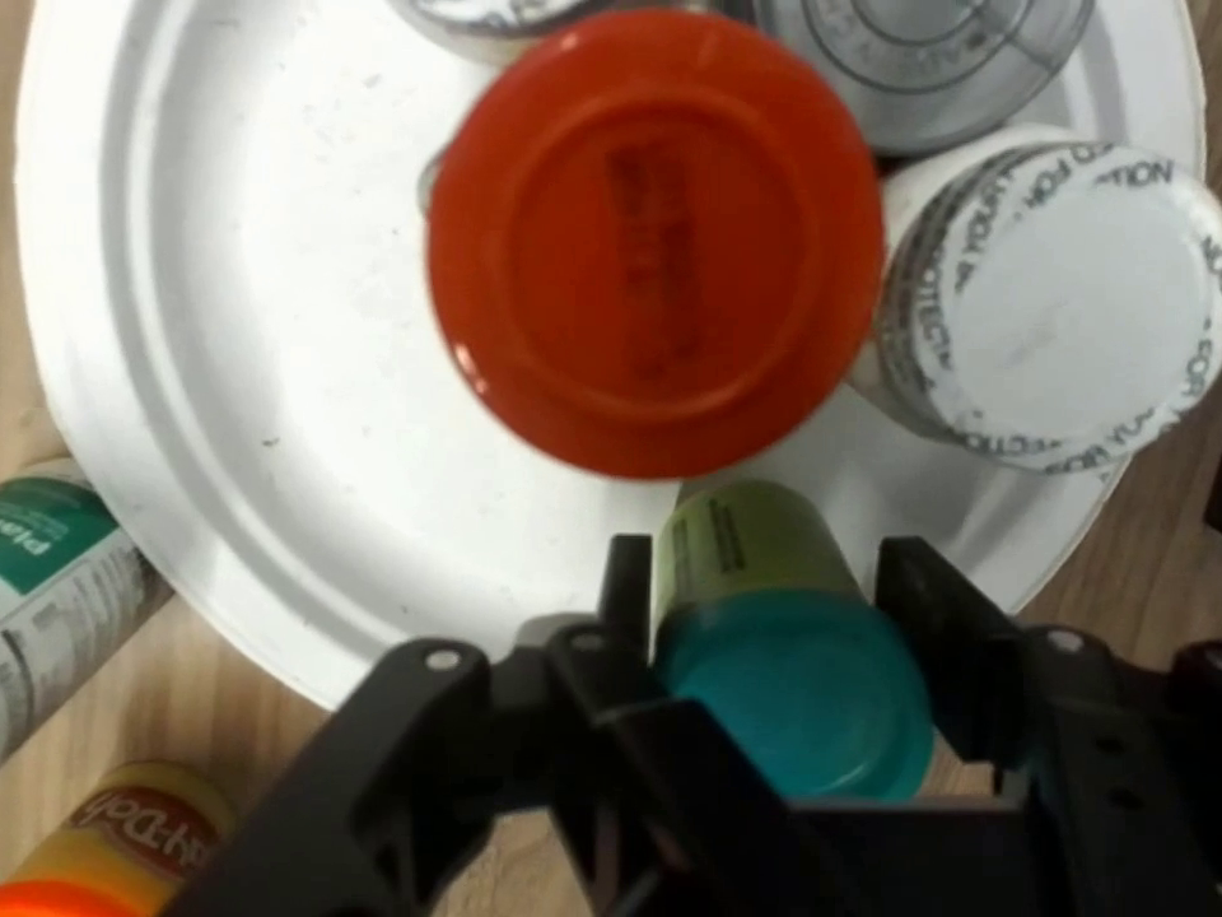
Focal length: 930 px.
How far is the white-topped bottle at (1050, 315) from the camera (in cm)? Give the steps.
True span ≈ 3.9 cm
Endpoints: (1021, 467), (1084, 139)
Span in the image = √((1084 - 1021)² + (467 - 139)²) = 334 px
Distance = focal length × true span / span in the image = 930 × 3.9 / 334 = 10.9 cm
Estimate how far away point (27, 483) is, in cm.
18.6
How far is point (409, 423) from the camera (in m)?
0.201
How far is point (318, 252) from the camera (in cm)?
18.9
